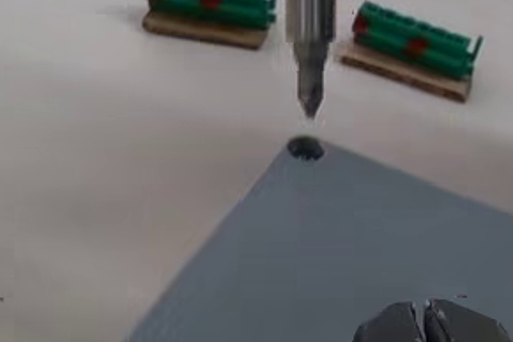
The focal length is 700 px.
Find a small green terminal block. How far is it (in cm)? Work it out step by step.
Pixel: (402, 38)
Endpoints: (353, 22), (475, 61)
Apparent span = sqrt((475 - 353)^2 + (61 - 22)^2) = 128 px
Physical span: about 5.0 cm
Distance from the camera = focal length * physical span / apparent span = 700 * 5.0 / 128 = 27.3 cm
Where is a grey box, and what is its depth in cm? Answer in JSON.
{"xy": [340, 234], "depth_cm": 13.6}
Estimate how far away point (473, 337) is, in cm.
7.9
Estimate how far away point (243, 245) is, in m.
0.129
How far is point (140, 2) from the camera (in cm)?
28.0
